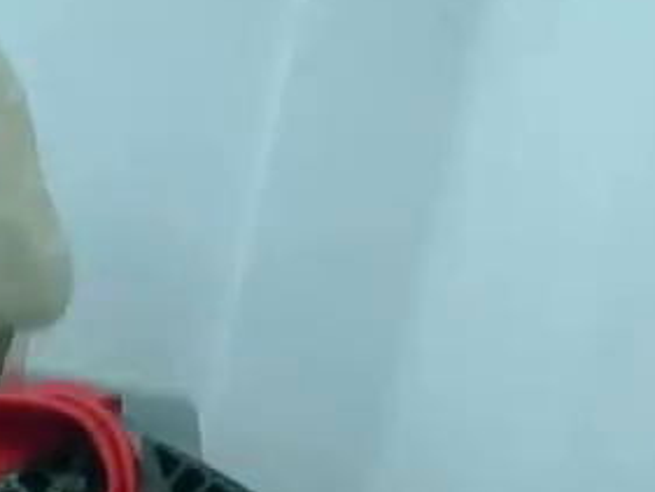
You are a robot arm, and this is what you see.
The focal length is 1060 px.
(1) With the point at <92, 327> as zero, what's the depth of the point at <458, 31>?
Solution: Around -0.3 meters.
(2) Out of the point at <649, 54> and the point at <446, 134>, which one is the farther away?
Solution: The point at <446, 134>.
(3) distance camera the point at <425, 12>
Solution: Around 1.6 meters.
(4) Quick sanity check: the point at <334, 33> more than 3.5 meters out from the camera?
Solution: No.
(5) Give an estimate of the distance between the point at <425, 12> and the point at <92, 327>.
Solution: Around 0.8 meters.
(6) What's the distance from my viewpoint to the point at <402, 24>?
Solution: Around 1.6 meters.
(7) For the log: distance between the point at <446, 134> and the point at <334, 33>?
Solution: Around 0.4 meters.
